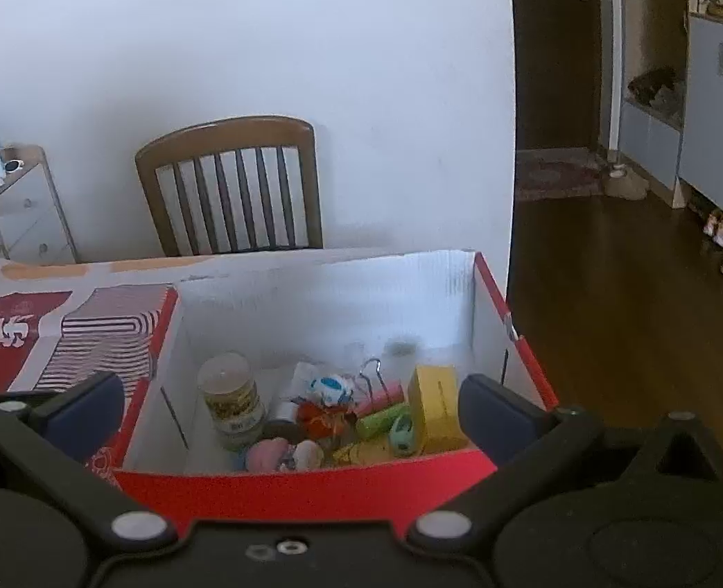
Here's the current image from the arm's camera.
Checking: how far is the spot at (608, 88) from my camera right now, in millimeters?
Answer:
2591 mm
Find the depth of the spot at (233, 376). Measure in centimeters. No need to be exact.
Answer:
38 cm
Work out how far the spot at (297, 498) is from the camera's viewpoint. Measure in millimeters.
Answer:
275 mm
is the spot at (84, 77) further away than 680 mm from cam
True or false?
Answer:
true
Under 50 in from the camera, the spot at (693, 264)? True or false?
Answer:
false
